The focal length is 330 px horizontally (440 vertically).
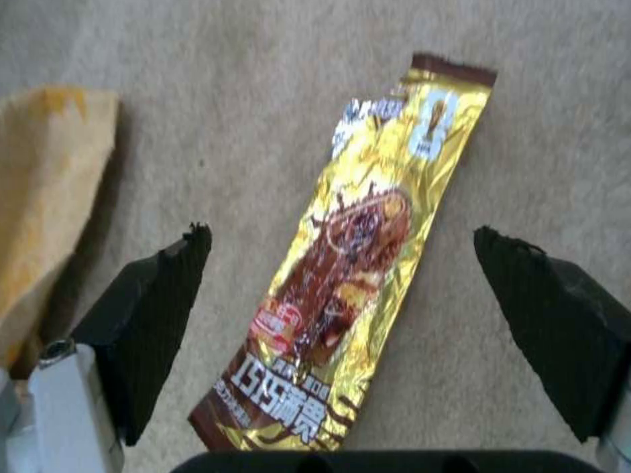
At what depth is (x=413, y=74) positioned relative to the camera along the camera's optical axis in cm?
21.3

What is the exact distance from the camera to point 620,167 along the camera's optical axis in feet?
0.607

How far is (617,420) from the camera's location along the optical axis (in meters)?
0.072

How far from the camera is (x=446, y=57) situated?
0.223m

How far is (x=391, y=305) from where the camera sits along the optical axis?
0.188 metres

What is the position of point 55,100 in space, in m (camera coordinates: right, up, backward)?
(-0.183, 0.072, -0.231)

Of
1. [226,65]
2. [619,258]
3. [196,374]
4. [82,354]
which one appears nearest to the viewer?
[82,354]

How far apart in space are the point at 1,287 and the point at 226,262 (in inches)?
5.49

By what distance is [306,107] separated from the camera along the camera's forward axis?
24.0 centimetres

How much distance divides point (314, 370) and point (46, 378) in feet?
0.462

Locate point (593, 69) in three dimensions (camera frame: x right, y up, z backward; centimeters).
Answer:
(17.1, 7.7, -19.9)

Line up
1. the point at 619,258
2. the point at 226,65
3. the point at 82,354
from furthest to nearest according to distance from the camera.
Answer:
the point at 226,65 > the point at 619,258 > the point at 82,354

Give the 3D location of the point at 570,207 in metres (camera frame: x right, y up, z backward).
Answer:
(0.148, 0.013, -0.187)

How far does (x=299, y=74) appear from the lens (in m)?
0.247

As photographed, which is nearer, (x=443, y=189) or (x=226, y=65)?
(x=443, y=189)

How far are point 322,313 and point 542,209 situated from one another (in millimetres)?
138

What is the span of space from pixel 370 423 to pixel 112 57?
1.037 ft

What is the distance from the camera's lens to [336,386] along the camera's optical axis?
183 millimetres

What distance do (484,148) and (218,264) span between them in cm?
18.6

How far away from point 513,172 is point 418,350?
0.101m

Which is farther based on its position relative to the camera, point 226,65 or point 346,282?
point 226,65

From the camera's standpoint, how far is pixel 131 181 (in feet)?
0.868

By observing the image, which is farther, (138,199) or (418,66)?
(138,199)
